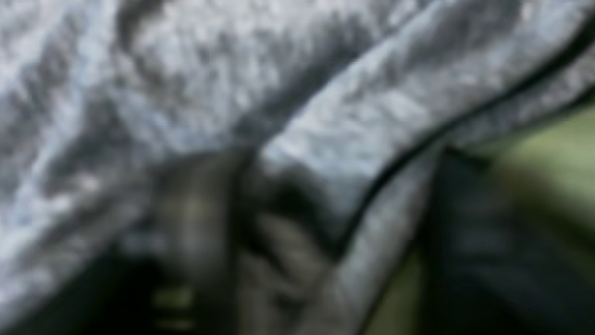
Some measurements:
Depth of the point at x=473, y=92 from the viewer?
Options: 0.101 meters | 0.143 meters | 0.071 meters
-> 0.101 meters
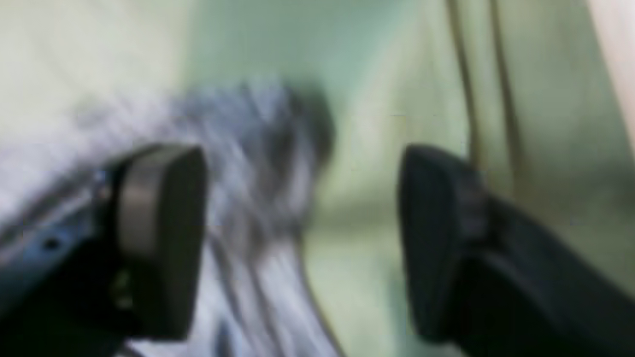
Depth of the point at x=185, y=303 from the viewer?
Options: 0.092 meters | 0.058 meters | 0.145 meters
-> 0.092 meters
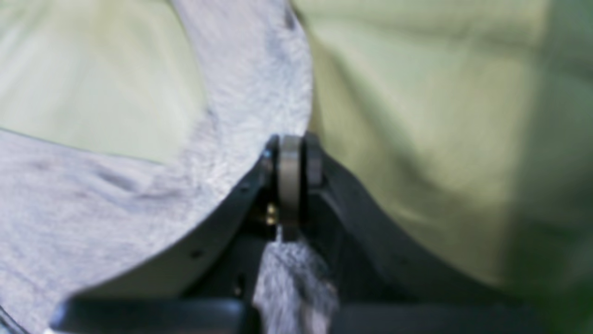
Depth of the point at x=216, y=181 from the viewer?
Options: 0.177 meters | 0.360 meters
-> 0.177 meters
